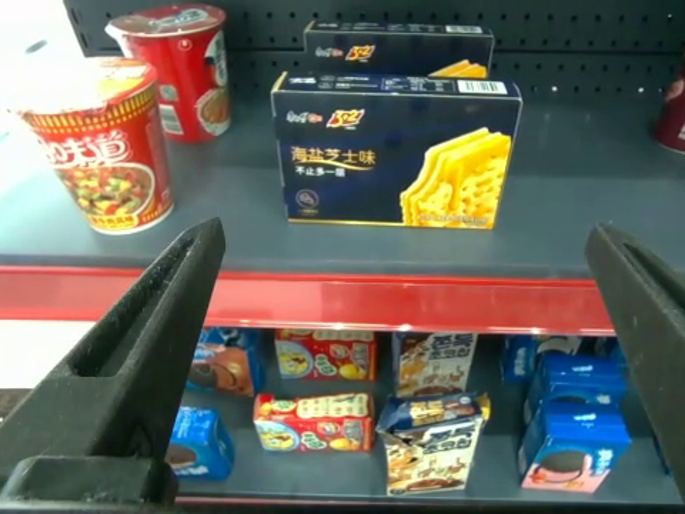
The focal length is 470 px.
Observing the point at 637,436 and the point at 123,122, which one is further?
the point at 637,436

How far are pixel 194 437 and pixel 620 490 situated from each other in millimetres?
538

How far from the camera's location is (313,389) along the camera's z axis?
0.693 m

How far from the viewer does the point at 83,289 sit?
0.332m

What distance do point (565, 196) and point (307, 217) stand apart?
0.703ft

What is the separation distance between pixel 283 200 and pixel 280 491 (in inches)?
15.89

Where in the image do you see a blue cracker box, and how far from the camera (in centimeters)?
(397, 150), 30.4 centimeters

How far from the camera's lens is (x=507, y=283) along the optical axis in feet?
0.989

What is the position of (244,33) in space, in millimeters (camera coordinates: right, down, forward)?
(-102, -234, 495)

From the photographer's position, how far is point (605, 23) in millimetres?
466

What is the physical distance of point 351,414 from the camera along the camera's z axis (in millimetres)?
592

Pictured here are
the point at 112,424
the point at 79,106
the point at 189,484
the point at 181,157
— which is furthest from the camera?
the point at 189,484

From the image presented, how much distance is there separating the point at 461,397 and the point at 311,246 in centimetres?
31.1

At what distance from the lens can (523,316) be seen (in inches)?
12.15

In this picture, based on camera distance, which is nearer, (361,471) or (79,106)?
(79,106)

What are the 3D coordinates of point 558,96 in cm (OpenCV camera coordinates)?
(24.5, -18.2, 51.4)

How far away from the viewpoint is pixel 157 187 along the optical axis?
340 mm

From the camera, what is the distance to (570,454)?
519 millimetres
